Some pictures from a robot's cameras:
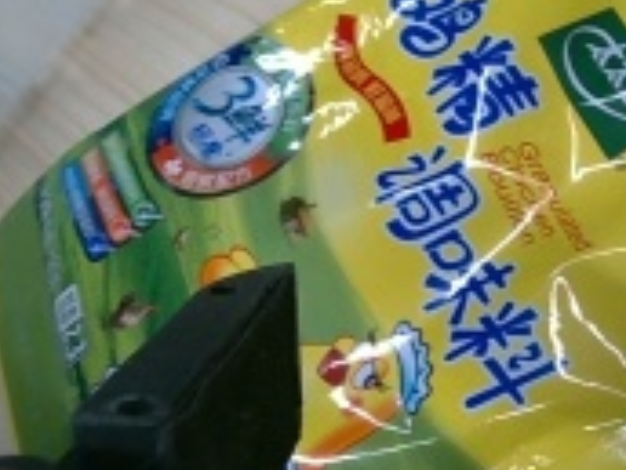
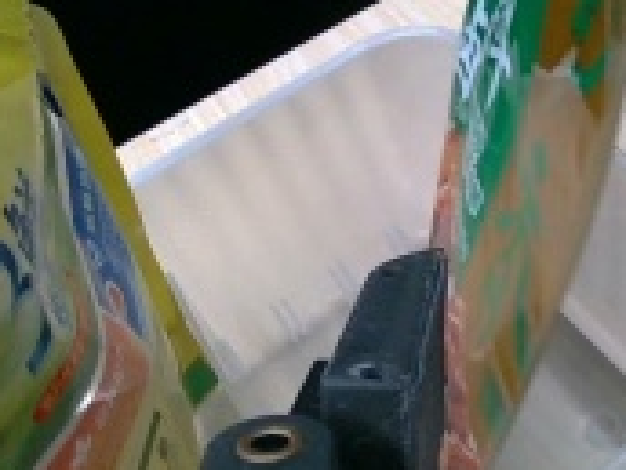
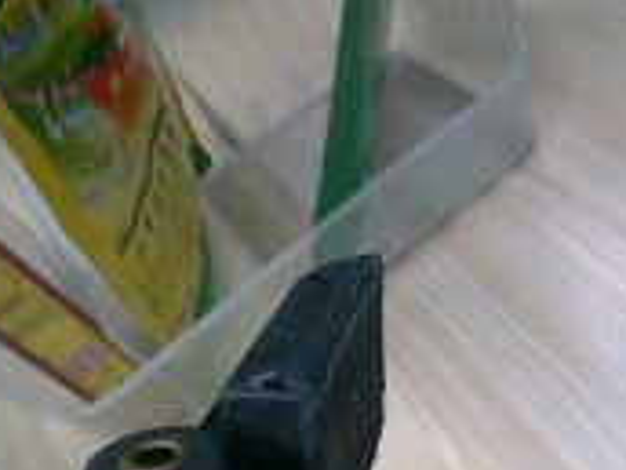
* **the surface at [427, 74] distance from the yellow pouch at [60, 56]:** 19.9 cm
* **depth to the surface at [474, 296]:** 30.5 cm
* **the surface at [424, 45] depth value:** 40.0 cm
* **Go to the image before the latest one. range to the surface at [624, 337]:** 24.7 cm
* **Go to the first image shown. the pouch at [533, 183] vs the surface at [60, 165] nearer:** the pouch at [533, 183]
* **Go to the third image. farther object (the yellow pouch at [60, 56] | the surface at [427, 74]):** the surface at [427, 74]
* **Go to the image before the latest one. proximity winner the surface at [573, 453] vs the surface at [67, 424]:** the surface at [67, 424]
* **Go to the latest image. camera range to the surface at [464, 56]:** 37.0 cm
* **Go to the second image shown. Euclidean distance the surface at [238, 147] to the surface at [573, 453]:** 14.4 cm
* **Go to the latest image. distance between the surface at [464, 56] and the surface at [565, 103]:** 5.4 cm
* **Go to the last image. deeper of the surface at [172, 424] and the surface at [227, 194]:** the surface at [227, 194]
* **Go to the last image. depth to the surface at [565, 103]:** 34.9 cm
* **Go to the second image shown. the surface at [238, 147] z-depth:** 25.5 cm
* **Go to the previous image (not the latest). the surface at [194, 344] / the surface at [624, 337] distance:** 14.5 cm
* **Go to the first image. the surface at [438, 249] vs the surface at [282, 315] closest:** the surface at [282, 315]
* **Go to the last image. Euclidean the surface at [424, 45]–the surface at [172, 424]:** 21.8 cm
